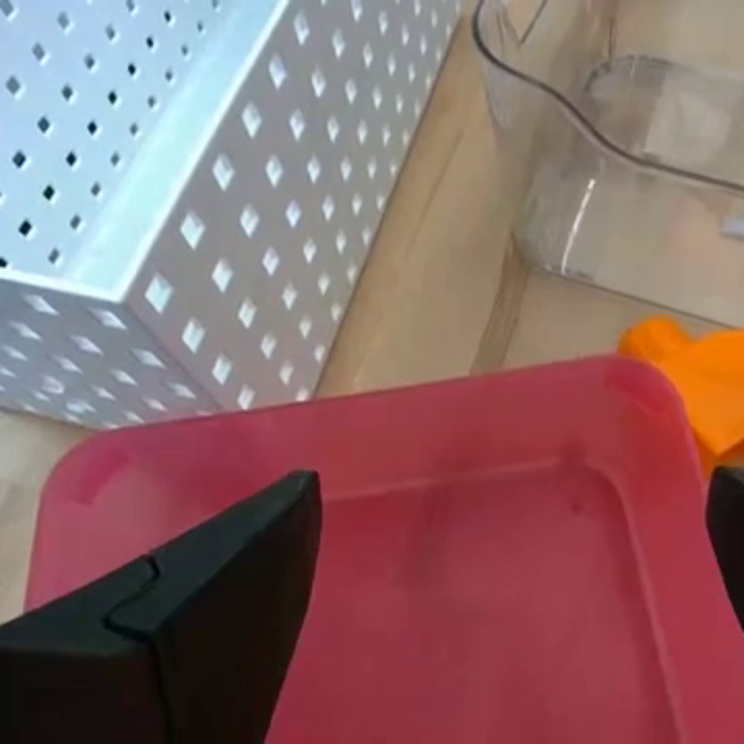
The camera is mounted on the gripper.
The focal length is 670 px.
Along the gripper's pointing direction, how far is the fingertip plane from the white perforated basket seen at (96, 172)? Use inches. 9.2 inches.
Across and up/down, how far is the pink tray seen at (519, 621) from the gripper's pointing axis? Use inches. 0.4 inches right, 3.9 inches down.
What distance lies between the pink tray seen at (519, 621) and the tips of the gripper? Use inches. 5.3 inches.
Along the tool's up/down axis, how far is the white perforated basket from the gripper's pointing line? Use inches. 1.6 inches up.
